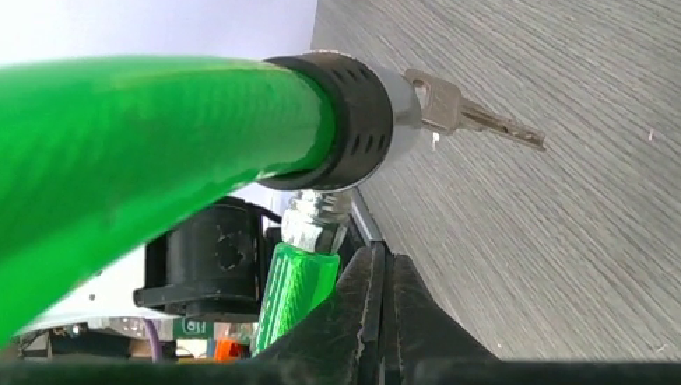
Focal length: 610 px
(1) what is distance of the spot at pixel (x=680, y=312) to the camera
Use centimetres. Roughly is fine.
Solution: 18cm
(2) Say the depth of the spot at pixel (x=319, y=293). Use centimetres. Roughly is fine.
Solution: 11cm
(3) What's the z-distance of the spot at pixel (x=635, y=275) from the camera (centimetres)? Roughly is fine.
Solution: 20cm
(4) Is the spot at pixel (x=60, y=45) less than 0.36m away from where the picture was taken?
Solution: no
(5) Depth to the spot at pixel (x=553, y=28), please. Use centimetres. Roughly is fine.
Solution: 25cm
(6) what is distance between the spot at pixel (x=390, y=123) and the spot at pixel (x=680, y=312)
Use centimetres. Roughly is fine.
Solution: 14cm
